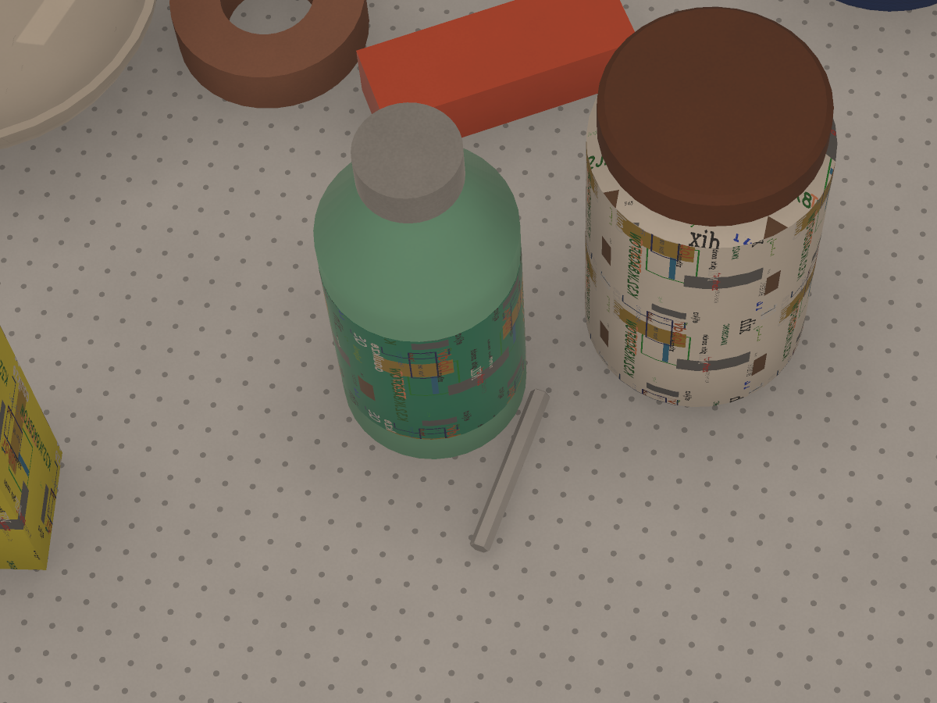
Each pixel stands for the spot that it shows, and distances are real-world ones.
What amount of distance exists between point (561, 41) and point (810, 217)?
0.154m

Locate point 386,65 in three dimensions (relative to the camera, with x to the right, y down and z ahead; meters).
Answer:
(-0.027, -0.095, 0.751)

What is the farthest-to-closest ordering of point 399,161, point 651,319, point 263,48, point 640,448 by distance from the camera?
point 263,48
point 640,448
point 651,319
point 399,161

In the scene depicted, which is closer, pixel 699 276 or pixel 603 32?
pixel 699 276

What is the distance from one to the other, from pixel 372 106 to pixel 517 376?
0.393 ft

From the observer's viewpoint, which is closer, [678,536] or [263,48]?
[678,536]

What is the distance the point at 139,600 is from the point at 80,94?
6.57 inches

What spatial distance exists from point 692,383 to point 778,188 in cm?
10.5

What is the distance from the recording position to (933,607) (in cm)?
68.3

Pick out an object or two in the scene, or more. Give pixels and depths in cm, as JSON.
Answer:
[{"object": "jar", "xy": [705, 203], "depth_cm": 60.5}]

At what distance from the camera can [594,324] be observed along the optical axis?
70.7 cm

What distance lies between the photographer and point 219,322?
73.7cm

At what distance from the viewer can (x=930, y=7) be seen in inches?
30.72

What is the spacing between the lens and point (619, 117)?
616 millimetres

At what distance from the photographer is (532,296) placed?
0.736 m

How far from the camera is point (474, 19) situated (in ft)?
2.484

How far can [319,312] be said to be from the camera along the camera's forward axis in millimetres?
737

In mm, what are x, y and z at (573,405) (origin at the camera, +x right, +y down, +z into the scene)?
(33, 17, 718)
